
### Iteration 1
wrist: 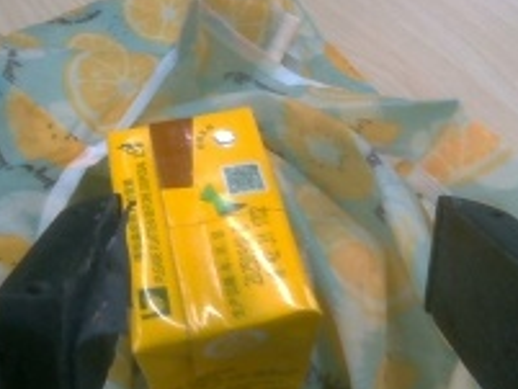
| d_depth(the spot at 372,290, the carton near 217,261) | 2.0 inches |
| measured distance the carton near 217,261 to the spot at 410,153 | 3.9 inches |

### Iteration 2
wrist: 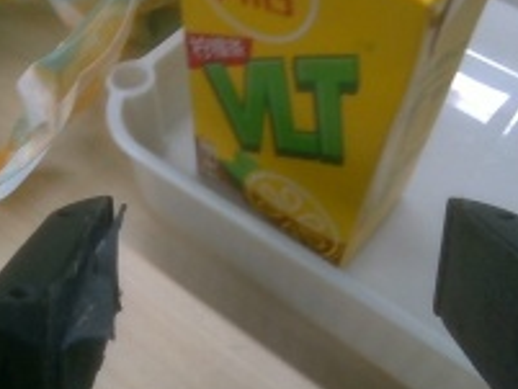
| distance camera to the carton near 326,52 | 4.9 inches |
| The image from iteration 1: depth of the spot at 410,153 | 7.9 inches |
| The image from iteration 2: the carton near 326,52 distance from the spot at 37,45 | 6.8 inches |
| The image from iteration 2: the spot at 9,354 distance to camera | 2.6 inches |
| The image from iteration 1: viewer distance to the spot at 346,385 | 6.8 inches |
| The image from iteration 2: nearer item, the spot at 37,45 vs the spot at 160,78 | The spot at 160,78 |
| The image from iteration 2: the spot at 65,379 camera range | 2.8 inches |
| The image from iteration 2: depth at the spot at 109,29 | 7.3 inches |
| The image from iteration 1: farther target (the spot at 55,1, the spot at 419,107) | The spot at 55,1 |
